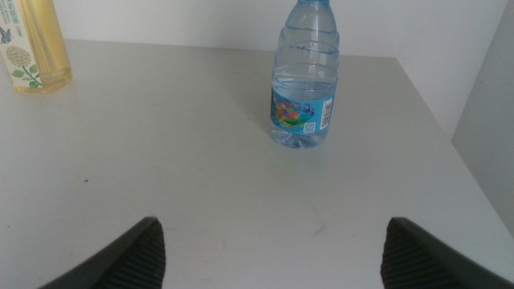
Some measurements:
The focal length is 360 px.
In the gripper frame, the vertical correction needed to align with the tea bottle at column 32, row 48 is 2.8 centimetres up.
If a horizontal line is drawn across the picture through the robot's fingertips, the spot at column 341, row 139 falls above it.
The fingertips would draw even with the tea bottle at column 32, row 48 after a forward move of 33.8 centimetres.
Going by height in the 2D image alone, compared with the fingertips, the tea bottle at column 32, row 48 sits higher.
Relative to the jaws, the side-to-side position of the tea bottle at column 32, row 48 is 27.1 centimetres to the left.
